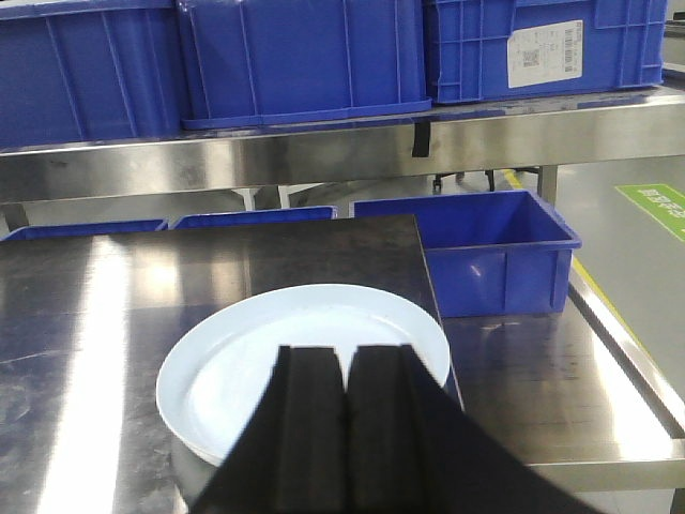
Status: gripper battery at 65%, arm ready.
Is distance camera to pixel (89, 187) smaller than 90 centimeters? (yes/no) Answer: yes
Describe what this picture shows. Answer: A gripper's dark fingers reach toward a white dish on a shiny metal table, with blue plastic bins on and around metal tables behind it.
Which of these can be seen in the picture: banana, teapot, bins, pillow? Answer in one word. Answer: Bins
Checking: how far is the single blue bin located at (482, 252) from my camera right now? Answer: 108.0 centimeters
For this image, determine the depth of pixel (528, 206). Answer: 122.6 centimeters
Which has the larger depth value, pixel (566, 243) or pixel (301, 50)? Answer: pixel (566, 243)
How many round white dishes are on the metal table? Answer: There is one round white dish on the table.
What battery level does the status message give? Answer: 65%
